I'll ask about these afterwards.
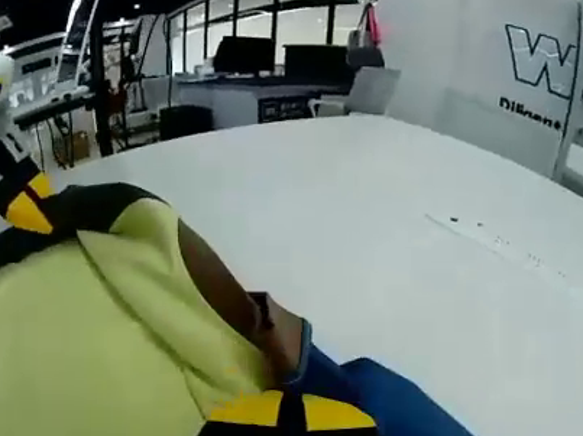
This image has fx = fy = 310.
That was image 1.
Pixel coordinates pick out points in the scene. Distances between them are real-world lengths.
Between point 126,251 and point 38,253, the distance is 11.8 centimeters.
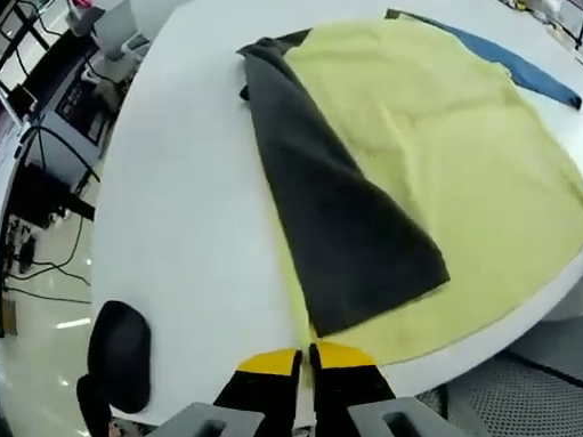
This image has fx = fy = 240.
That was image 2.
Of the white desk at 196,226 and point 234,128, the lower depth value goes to the white desk at 196,226.
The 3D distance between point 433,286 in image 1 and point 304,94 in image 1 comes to 217.5 centimeters.
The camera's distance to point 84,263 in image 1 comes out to 19.7 centimeters.
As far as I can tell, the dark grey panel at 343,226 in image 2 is 15.3 centimeters from the camera.
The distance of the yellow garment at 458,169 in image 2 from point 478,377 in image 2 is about 16.0 centimeters.
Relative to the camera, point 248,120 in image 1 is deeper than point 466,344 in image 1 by 188.7 centimeters.
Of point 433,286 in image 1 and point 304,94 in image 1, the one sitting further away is point 304,94 in image 1.
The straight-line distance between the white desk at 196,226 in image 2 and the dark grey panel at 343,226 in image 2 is 11.5 centimeters.
